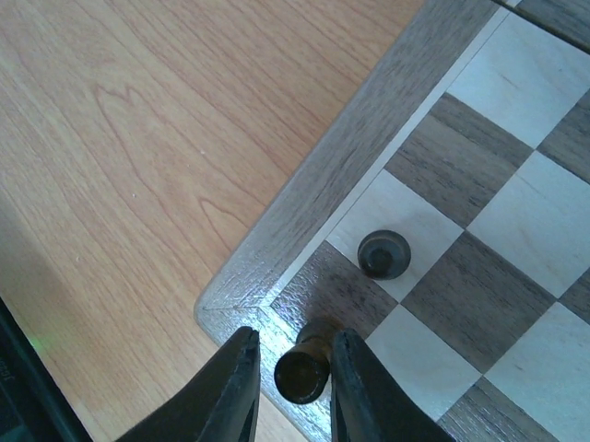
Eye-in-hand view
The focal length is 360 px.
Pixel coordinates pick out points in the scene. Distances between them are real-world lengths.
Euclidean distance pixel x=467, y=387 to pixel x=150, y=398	134 millimetres
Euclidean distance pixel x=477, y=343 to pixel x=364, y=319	33 millimetres
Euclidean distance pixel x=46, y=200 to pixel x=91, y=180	31 millimetres
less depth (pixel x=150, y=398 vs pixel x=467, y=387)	pixel x=467, y=387
